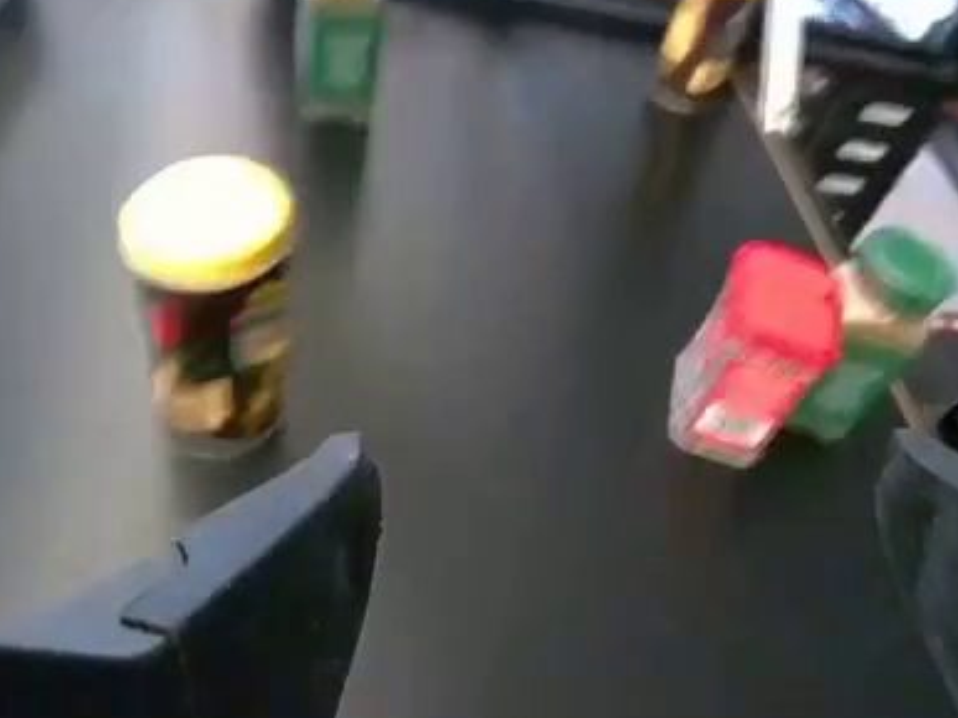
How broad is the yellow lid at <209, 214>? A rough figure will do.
I'd estimate 0.05 m.
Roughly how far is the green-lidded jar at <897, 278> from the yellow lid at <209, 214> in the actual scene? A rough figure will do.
I'd say 0.27 m.
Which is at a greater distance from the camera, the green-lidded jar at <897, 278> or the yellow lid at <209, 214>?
The green-lidded jar lies farther out.
